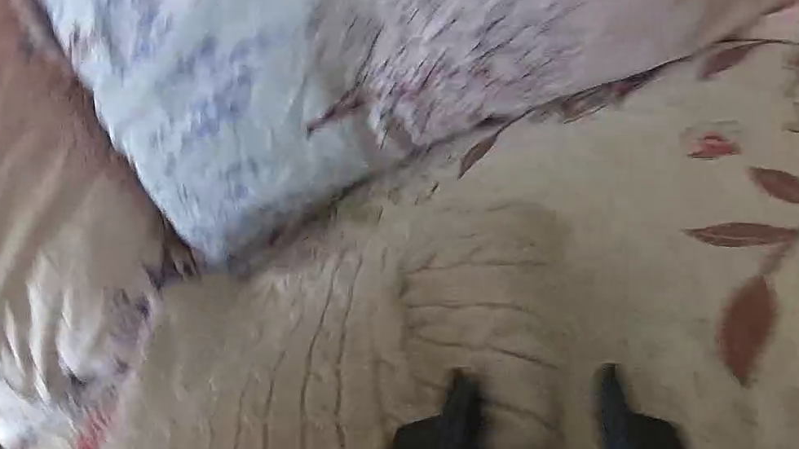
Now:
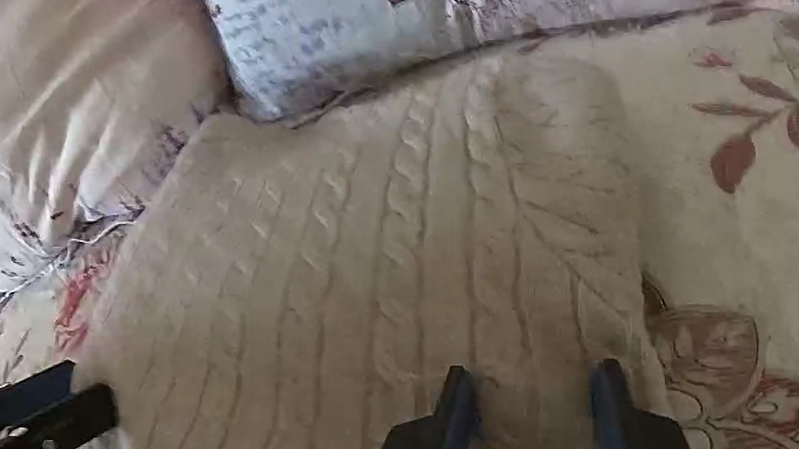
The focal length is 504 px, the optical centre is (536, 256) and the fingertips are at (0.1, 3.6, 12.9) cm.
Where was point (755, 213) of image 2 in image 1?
[778, 420]
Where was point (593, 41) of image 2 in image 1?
[559, 129]
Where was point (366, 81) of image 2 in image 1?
[308, 212]
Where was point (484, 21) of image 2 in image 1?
[423, 126]
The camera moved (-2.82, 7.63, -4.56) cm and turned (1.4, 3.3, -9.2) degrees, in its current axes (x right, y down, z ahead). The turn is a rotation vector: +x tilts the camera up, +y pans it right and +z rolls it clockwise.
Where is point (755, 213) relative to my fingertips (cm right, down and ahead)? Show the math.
In image 1: (778, 420)
Lens distortion: too large to triangulate
Estimated depth ≈ 17.5 cm
Right of the camera ≈ 8.2 cm
Down from the camera ≈ -1.6 cm
Offset = (right, down, depth) - fingertips = (8.2, -1.6, 17.5) - (0.1, 3.6, 12.9) = (8.1, -5.2, 4.6) cm
If I closed now, would that point be between the fingertips? no
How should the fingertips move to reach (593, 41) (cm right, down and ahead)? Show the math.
In image 1: (559, 129)
Lens distortion: too large to triangulate
Estimated depth ≈ 28.7 cm
Right of the camera ≈ 3.5 cm
Down from the camera ≈ -13.1 cm
Offset = (right, down, depth) - fingertips = (3.5, -13.1, 28.7) - (0.1, 3.6, 12.9) = (3.4, -16.7, 15.8) cm
If I closed now, would that point be between the fingertips? no
